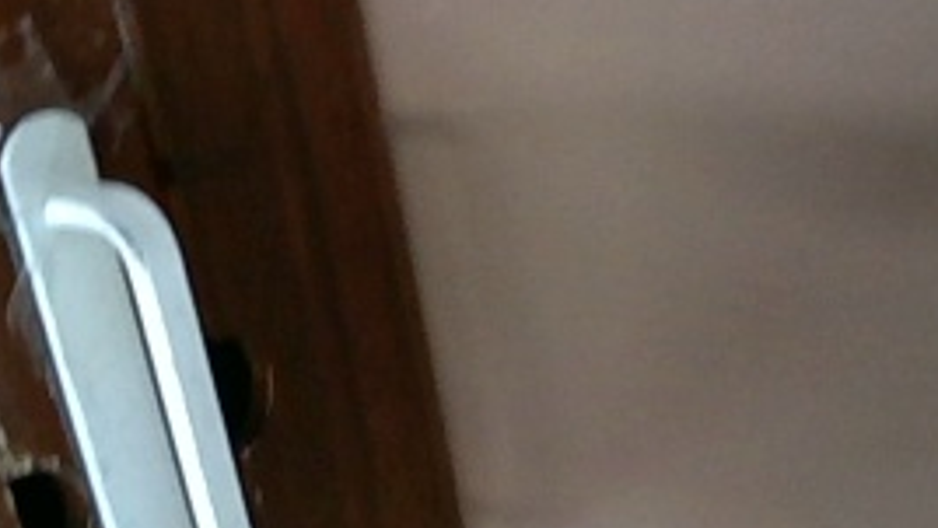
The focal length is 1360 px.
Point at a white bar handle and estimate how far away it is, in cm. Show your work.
Location: (141, 414)
Opposite edges: (77, 448), (218, 405)
Size in pixels = √((218 − 77)² + (448 − 405)²) = 147 px
True size ≈ 4.2 cm
Distance = focal length × true size ÷ size in pixels = 1360 × 4.2 ÷ 147 = 38.9 cm
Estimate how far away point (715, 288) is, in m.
0.476
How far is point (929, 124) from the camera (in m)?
0.419
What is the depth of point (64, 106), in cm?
37.1
